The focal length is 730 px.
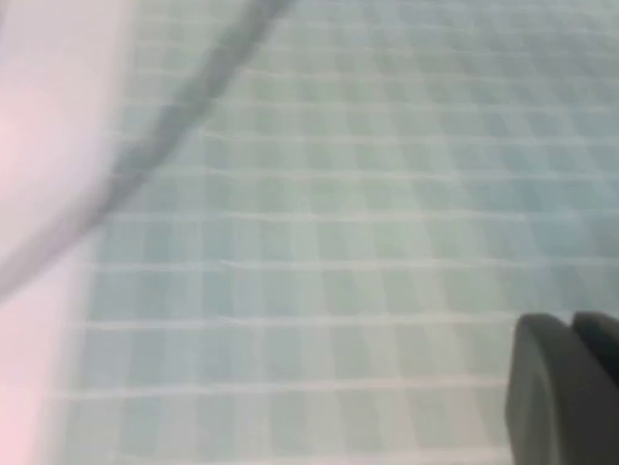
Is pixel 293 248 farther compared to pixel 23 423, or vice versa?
pixel 293 248

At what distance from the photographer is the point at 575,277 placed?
1.397 feet

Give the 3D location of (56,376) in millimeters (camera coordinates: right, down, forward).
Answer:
(-121, 69, 349)

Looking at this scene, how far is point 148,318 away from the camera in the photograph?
37.8cm

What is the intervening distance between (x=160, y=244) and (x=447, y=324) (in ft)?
0.540

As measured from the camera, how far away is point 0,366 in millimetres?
351

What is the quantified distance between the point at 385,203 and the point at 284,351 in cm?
13.0

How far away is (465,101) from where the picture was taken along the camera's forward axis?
0.542 m

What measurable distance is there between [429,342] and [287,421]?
8.8cm

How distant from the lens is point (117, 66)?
0.529m

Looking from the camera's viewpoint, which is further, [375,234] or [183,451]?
[375,234]

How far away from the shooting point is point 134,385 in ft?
1.148

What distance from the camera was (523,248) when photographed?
17.27 inches

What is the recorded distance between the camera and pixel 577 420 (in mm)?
84

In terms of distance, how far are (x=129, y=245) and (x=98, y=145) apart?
0.298 ft

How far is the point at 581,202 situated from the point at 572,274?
6.9 centimetres

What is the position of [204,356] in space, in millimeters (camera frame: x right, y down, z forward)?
(-52, 62, 365)

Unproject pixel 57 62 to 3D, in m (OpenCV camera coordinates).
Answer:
(-0.181, -0.123, 0.525)

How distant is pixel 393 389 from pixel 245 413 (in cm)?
7.4

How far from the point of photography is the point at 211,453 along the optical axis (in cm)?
32.8

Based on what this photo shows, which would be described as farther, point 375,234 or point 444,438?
point 375,234
